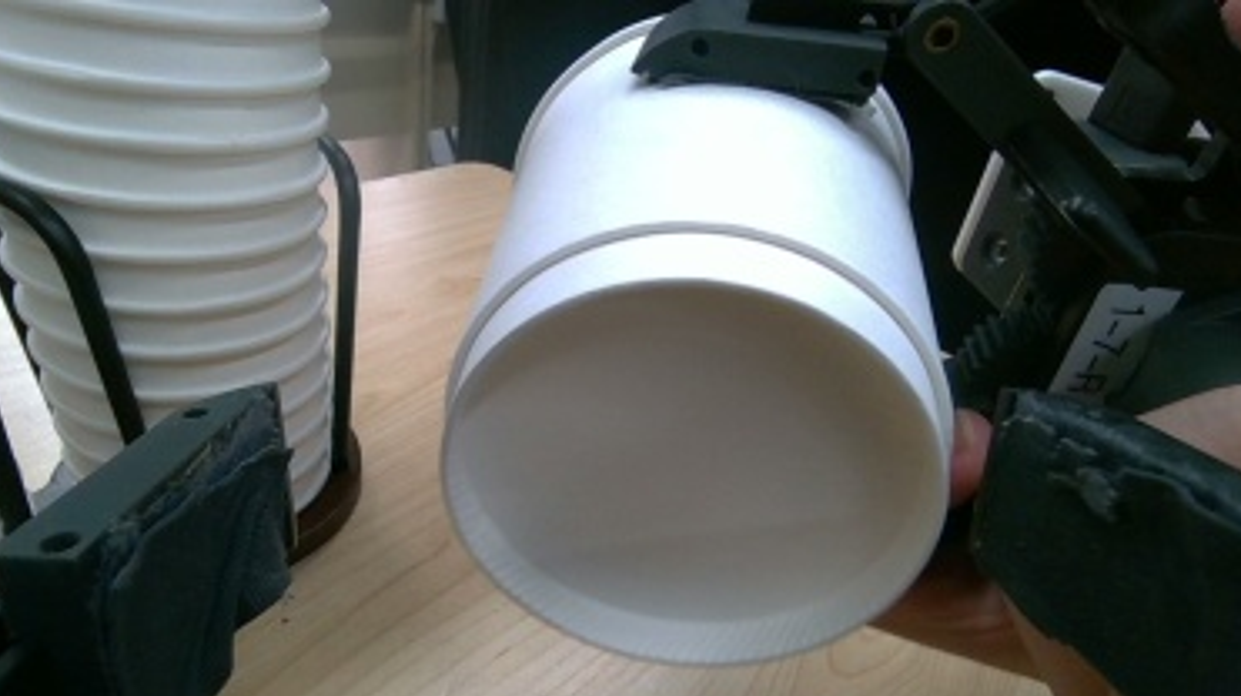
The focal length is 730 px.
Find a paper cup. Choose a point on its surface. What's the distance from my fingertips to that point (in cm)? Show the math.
Where the fingertips would meet: pixel (619, 449), depth ≈ 11.4 cm
Paper cup: pixel (697, 409), depth ≈ 8.7 cm
Ahead = object depth - fingertip depth = 8.7 - 11.4 = -2.7 cm
Right of the fingertips ≈ 0.7 cm
Down from the fingertips ≈ -0.6 cm
Distance = sqrt(ahead^2 + right^2 + down^2) = sqrt((-2.7)^2 + 0.7^2 + (-0.6)^2) = 2.9 cm
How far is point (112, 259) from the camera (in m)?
0.178
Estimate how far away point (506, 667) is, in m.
0.226
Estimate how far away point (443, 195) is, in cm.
57.1
